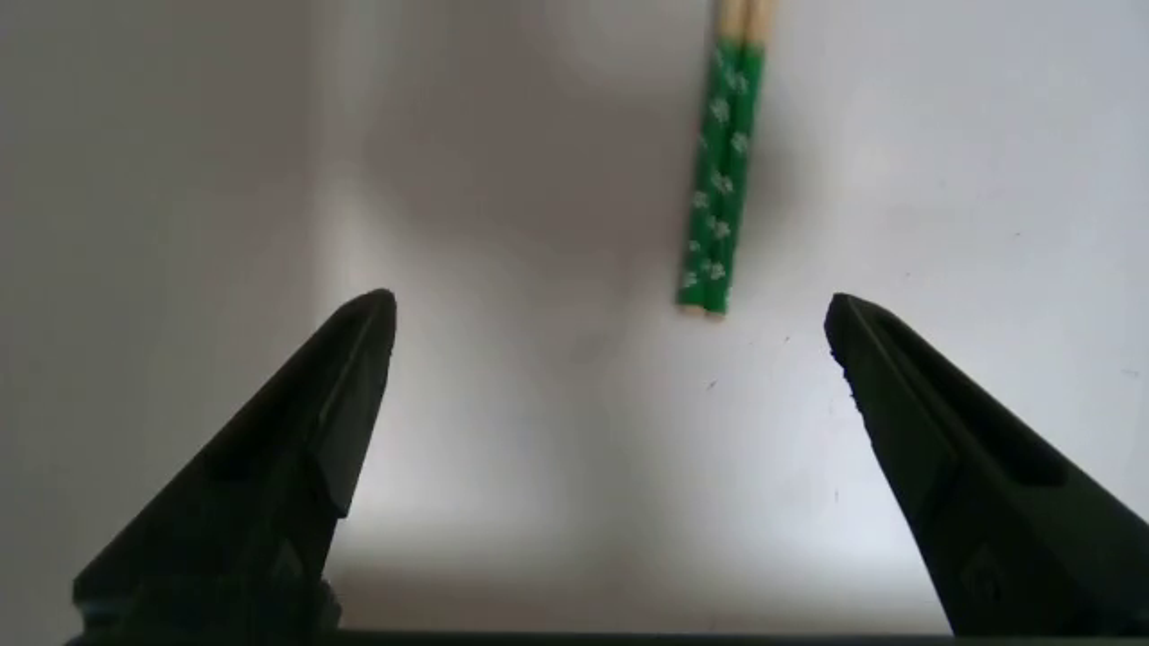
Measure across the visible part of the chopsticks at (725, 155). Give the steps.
Physical size: about 1.6 cm
Edge pixels: (697, 151), (748, 159)
Size in pixels = sqrt((748 - 697)^2 + (159 - 151)^2) = 52 px
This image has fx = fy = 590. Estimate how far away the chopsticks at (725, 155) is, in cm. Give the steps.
Depth = focal length * physical size / size in pixels = 590 * 1.6 / 52 = 18.2 cm
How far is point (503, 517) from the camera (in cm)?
20.8
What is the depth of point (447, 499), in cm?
20.7
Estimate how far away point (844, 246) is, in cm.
18.2
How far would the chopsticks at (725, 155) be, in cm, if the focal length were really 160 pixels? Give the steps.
Depth = focal length * physical size / size in pixels = 160 * 1.6 / 52 = 4.9 cm
